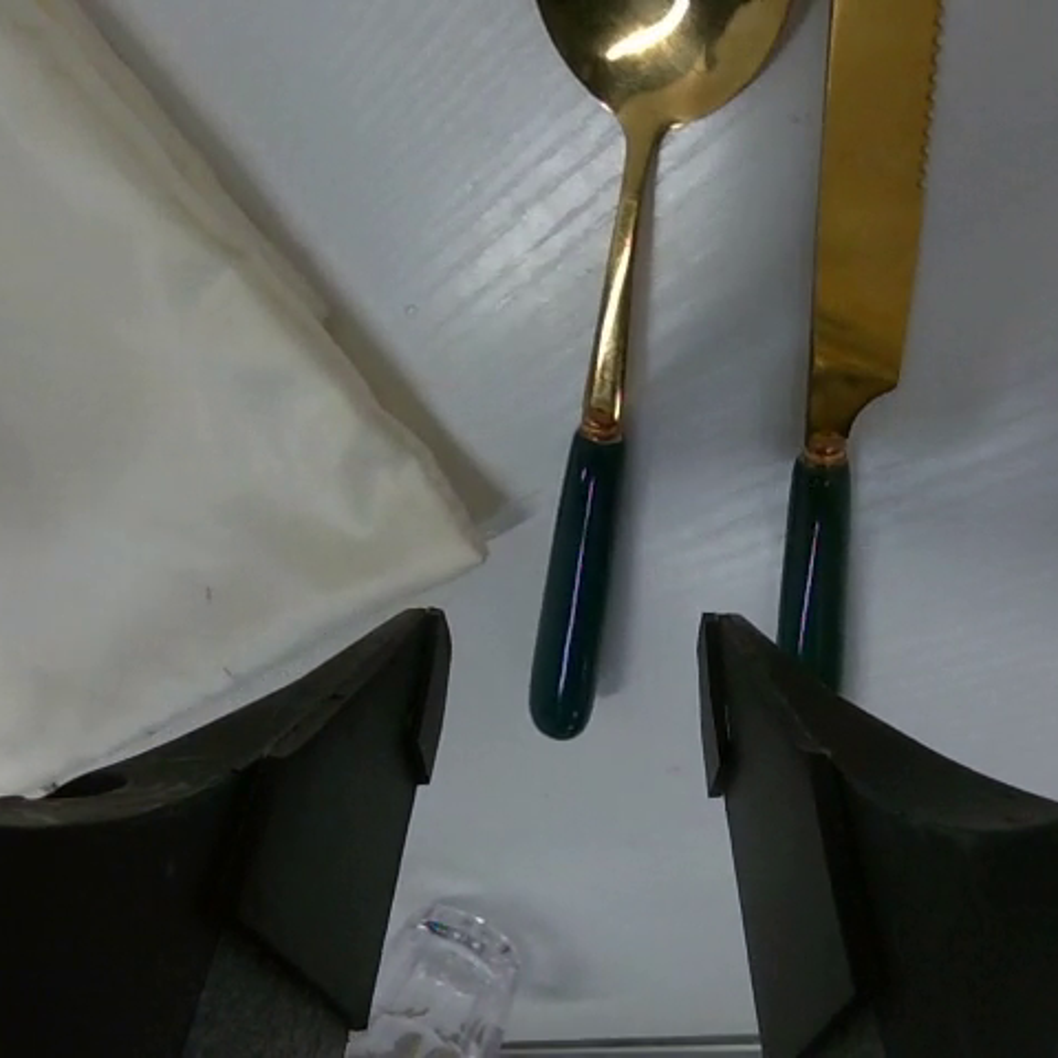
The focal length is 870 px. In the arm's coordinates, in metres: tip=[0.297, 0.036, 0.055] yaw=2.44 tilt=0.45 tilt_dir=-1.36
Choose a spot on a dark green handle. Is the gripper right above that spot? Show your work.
Dark green handle: at (576, 578)
Where the gripper would land: (648, 509)
Gap right in the picture ≈ -0.013 m
Gap up in the picture ≈ -0.016 m
Picture right, in the arm's axes = (cos(yaw), sin(yaw)) = (cos(2.44), sin(2.44)) = (-0.764, 0.645)
Picture up, in the arm's axes = (-sin(yaw), cos(yaw)) = (-0.645, -0.764)
Move = gap right × picture right + gap up × picture up = -0.013 × (-0.764, 0.645) + (-0.016) × (-0.645, -0.764) = (0.020, 0.004) m
New position = tip + move = (0.297, 0.036) + (0.020, 0.004) = (0.317, 0.040) m
Distance to move = √(0.020² + 0.004²) = 0.02040 m
Lined up (within 0.02 m)? 0.02040 ≥ 0.02, so no
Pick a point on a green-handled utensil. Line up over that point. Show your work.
Green-handled utensil: at (880, 76)
Where the gripper would land: (648, 509)
Gap right in the picture ≈ 0.033 m
Gap up in the picture ≈ 0.083 m
Picture right, in the arm's axes = (cos(yaw), sin(yaw)) = (cos(2.44), sin(2.44)) = (-0.764, 0.645)
Picture up, in the arm's axes = (-sin(yaw), cos(yaw)) = (-0.645, -0.764)
Move = gap right × picture right + gap up × picture up = 0.033 × (-0.764, 0.645) + 0.083 × (-0.645, -0.764) = (-0.079, -0.042) m
New position = tip + move = (0.297, 0.036) + (-0.079, -0.042) = (0.218, -0.006) m
Distance to move = √((-0.079)² + (-0.042)²) = 0.089 m
Lined up before moving (within 0.02 m)? 0.089 ≥ 0.02, so no
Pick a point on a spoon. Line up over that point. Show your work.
Spoon: at (660, 60)
Where the gripper would land: (648, 509)
Gap right in the picture ≈ 0.001 m
Gap up in the picture ≈ 0.084 m
Picture right, in the arm's axes = (cos(yaw), sin(yaw)) = (cos(2.44), sin(2.44)) = (-0.764, 0.645)
Picture up, in the arm's axes = (-sin(yaw), cos(yaw)) = (-0.645, -0.764)
Move = gap right × picture right + gap up × picture up = 0.001 × (-0.764, 0.645) + 0.084 × (-0.645, -0.764) = (-0.055, -0.064) m
New position = tip + move = (0.297, 0.036) + (-0.055, -0.064) = (0.242, -0.028) m
Distance to move = √((-0.055)² + (-0.064)²) = 0.084 m
Lined up before moving (within 0.02 m)? 0.084 ≥ 0.02, so no
